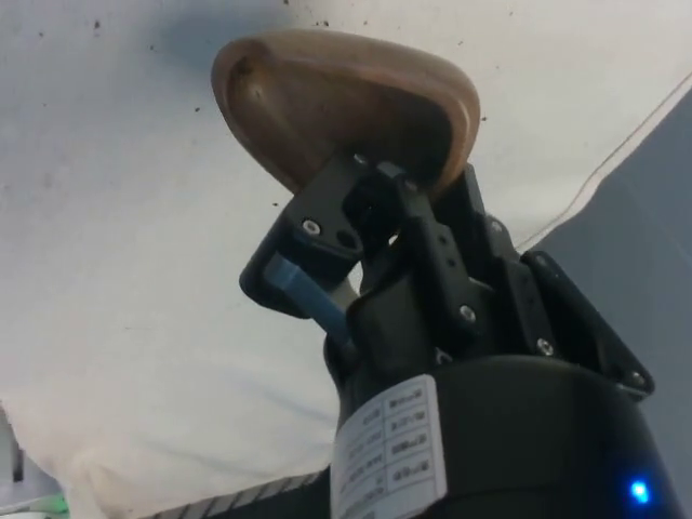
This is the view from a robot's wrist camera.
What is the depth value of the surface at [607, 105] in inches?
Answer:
17.4
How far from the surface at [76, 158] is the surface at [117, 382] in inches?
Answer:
9.7
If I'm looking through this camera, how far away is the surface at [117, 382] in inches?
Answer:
19.7
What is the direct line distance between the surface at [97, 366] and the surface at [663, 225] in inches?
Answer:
39.3
